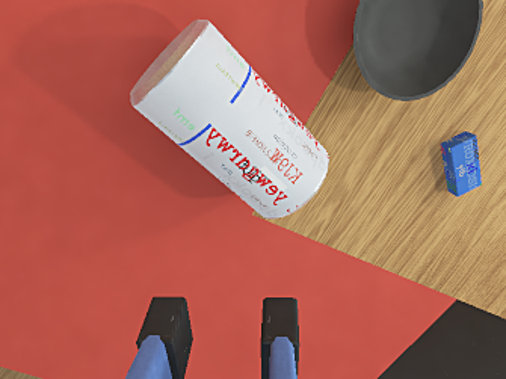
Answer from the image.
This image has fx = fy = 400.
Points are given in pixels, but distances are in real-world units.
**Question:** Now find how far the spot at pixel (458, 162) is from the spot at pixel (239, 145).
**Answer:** around 21.0 cm

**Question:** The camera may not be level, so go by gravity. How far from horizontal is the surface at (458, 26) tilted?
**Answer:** around 49 degrees

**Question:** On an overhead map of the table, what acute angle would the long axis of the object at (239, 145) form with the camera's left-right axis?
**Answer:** around 46 degrees

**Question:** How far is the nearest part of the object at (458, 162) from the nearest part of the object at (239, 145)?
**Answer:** around 12.2 cm

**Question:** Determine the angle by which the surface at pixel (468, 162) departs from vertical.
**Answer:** around 90 degrees

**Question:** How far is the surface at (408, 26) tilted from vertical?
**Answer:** around 90 degrees

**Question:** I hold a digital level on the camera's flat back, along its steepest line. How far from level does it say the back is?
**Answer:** around 27 degrees

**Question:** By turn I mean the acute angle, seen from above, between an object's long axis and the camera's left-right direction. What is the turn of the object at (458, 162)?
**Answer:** around 67 degrees

